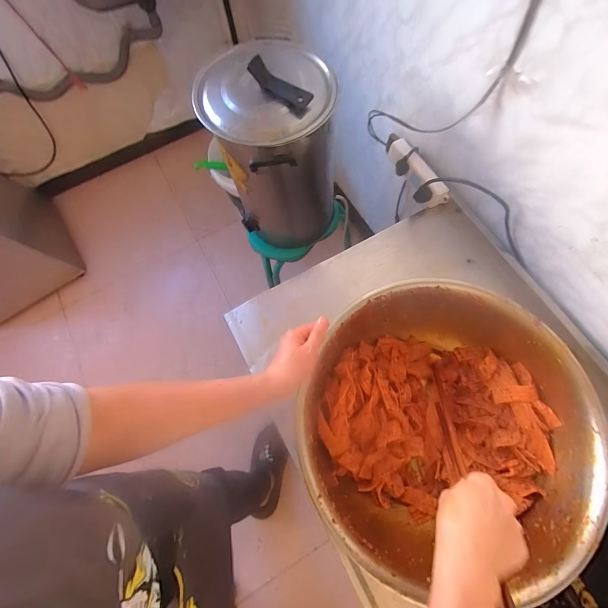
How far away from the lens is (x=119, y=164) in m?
1.560

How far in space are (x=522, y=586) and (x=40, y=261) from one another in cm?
155.1

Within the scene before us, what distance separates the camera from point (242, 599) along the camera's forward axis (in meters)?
1.030

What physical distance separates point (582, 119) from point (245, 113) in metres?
0.491

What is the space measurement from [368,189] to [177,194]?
2.721ft

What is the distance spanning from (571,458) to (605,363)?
0.242m

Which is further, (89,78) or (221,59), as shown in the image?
(89,78)

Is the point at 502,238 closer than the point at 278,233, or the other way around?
the point at 502,238

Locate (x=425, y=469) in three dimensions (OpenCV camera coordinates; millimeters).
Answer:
(202, 269, 570)

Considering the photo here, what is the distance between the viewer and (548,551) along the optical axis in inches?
15.82

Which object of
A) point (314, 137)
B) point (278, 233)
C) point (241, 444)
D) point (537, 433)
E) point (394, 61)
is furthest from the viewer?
point (241, 444)

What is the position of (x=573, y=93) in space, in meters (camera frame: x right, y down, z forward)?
(0.338, -0.264, 0.392)

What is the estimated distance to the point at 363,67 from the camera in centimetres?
75.6

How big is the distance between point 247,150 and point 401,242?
352mm

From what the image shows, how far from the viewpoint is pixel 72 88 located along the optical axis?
3.928 ft

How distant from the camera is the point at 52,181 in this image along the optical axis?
4.783 ft

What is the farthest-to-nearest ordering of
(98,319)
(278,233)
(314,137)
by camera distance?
1. (98,319)
2. (278,233)
3. (314,137)

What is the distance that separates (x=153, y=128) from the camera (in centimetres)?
146.1

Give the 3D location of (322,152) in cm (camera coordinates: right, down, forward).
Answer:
(3.5, -28.5, 61.1)

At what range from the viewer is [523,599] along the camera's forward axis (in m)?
0.373

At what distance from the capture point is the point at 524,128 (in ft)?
1.566

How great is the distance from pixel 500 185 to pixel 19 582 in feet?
2.378

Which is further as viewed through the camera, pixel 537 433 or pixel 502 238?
pixel 502 238
